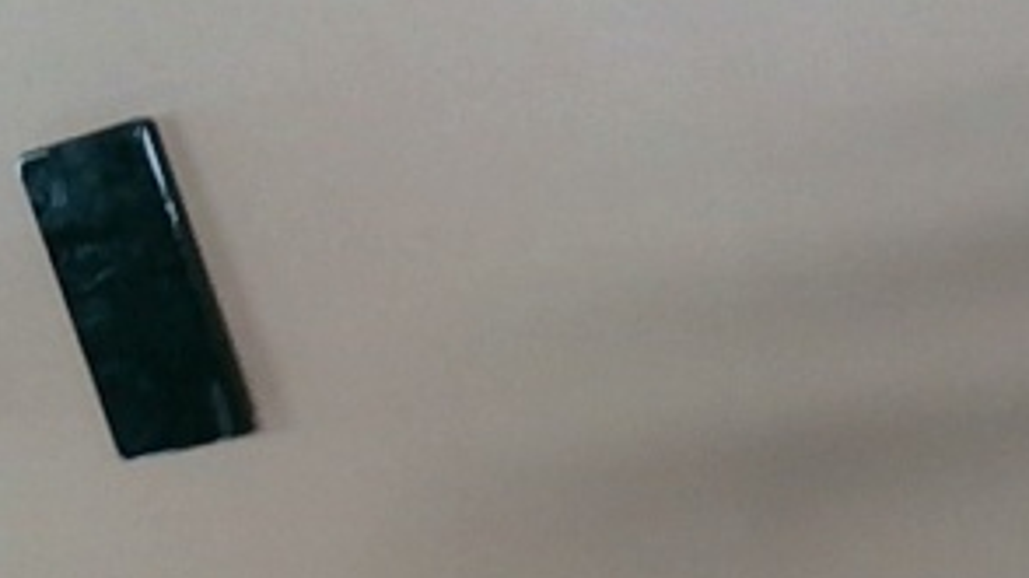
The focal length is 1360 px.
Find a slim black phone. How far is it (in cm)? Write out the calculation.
Location: (106, 201)
Opposite edges: (84, 137), (190, 445)
Span in the image = √((190 - 84)² + (445 - 137)²) = 326 px
Actual span ≈ 15.3 cm
Distance = focal length × actual span / span in the image = 1360 × 15.3 / 326 = 63.8 cm
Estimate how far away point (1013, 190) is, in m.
0.565
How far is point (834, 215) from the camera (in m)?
0.581
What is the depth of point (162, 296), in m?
0.636
